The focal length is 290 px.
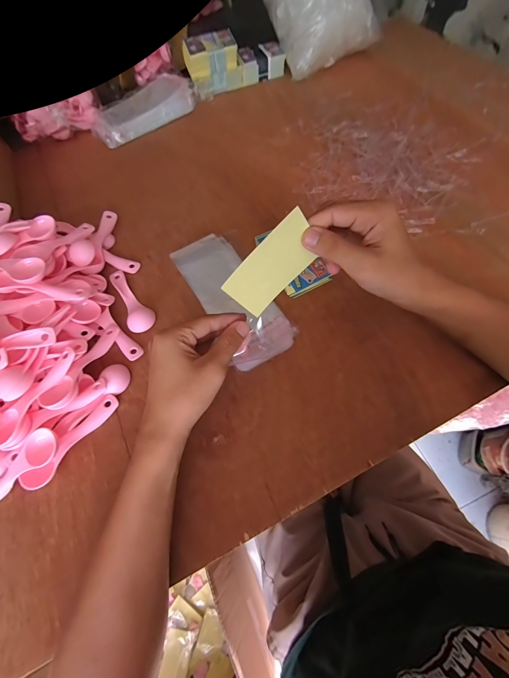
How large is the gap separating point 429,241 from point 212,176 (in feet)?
1.201

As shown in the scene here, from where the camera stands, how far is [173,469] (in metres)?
0.250

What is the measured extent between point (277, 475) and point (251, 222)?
0.359 meters

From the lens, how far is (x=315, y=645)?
0.375 m

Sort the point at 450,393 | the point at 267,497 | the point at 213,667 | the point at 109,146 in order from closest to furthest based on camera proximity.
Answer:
1. the point at 267,497
2. the point at 450,393
3. the point at 109,146
4. the point at 213,667

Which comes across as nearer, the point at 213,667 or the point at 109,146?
the point at 109,146

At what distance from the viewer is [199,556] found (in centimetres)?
27.3

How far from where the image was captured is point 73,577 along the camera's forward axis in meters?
0.275

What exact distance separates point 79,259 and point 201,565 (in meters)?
0.387

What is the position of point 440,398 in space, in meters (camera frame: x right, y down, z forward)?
(0.206, 0.066, 0.323)

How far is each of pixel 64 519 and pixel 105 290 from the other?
10.73 inches

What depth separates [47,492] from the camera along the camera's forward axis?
306 mm

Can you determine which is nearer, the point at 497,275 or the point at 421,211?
the point at 497,275

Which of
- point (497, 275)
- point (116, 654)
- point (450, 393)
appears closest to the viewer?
point (116, 654)

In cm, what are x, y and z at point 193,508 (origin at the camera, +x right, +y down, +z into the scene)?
(-6.1, 16.9, 29.0)

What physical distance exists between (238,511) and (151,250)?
14.66 inches

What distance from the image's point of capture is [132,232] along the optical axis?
468mm

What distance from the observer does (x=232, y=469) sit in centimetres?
30.4

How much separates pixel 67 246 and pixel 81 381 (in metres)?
0.191

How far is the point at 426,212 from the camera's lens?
1.451ft

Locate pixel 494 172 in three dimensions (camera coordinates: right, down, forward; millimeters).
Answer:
(387, -268, 470)

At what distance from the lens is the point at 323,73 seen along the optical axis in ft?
2.160
